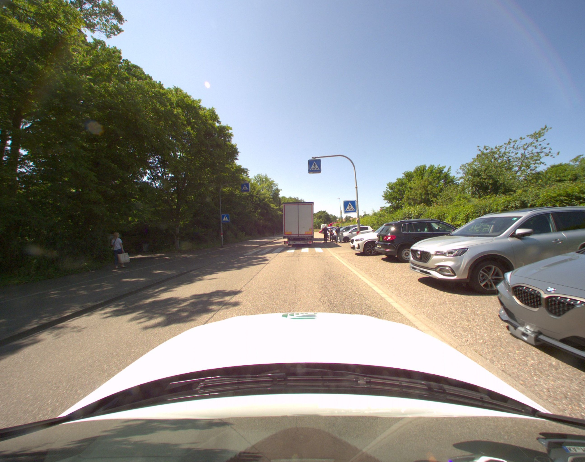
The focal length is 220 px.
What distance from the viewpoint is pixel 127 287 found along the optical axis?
261 inches

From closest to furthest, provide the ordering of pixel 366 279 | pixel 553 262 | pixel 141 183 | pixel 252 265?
pixel 553 262 < pixel 366 279 < pixel 252 265 < pixel 141 183

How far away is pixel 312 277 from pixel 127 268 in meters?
8.94

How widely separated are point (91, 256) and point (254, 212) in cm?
3692

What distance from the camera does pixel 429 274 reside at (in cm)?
496

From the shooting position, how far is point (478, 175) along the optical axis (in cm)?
1697

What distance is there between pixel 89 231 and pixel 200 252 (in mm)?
6752

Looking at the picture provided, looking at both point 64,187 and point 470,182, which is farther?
point 470,182

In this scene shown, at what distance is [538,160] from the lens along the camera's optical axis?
56.9 feet

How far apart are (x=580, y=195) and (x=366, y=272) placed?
22.8 feet

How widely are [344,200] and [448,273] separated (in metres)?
10.0

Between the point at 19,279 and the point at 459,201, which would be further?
the point at 459,201

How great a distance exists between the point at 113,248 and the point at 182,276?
4.07m

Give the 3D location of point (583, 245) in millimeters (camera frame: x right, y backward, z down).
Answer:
(4120, -3142, 220)

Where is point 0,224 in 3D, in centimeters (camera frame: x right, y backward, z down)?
(-994, -734, -16)

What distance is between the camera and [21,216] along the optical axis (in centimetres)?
858

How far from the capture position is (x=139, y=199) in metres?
12.2

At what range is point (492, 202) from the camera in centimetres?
1000

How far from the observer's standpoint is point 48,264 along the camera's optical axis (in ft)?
26.2

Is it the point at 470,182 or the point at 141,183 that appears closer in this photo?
the point at 141,183

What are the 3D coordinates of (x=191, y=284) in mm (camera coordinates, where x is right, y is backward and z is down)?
(-3284, -6848, 1684)

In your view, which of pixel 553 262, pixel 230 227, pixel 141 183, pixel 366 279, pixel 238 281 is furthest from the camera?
pixel 230 227

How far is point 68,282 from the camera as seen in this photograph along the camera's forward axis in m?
7.37
